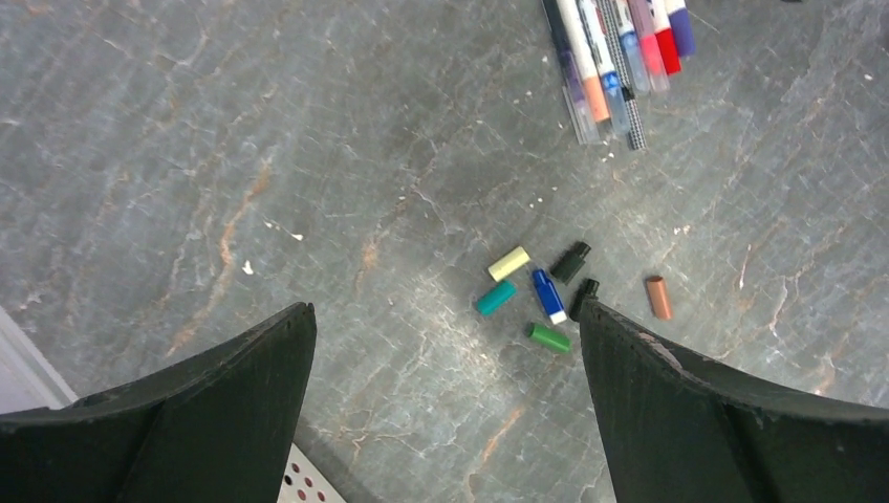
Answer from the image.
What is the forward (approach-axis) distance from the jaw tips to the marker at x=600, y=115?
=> roughly 197 mm
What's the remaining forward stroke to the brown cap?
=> roughly 110 mm
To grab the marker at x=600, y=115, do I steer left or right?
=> right
